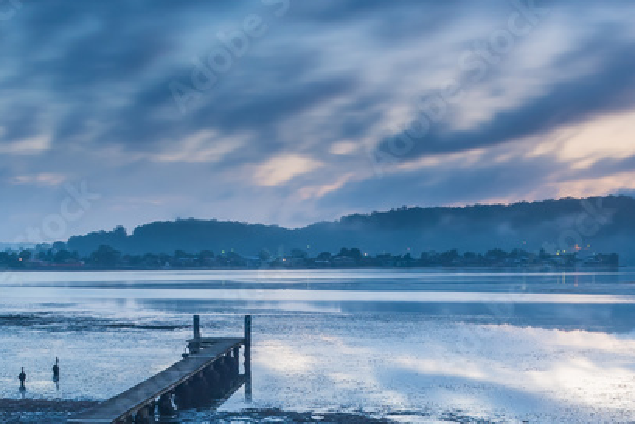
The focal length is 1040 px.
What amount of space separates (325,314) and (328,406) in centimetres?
4716

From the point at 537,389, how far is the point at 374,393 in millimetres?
4732

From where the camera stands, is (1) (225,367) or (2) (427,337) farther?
(2) (427,337)

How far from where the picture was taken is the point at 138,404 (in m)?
23.7

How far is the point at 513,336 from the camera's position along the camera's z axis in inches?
1971

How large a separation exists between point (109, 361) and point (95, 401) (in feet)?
39.7

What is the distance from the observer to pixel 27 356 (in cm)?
4204

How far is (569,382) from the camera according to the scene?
101 feet

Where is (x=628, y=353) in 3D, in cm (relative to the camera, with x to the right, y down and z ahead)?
(1222, 555, 4030)

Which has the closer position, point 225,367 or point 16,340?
point 225,367

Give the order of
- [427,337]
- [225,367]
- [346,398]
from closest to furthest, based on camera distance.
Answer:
[346,398] < [225,367] < [427,337]

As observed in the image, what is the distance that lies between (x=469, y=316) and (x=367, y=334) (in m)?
17.1

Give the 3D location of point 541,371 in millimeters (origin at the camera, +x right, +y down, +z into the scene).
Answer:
(7403, 5290, 33936)

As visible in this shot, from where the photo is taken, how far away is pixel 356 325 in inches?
2376

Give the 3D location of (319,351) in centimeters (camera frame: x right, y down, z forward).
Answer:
(7, 598, 4415)

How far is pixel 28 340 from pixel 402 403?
28619 mm

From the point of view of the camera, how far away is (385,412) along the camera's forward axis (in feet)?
82.9

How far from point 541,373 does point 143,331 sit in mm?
29347

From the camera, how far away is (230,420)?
25926 millimetres

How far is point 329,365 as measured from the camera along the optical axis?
3795 cm

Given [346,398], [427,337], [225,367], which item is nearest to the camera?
[346,398]

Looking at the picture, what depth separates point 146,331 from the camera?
57401 mm
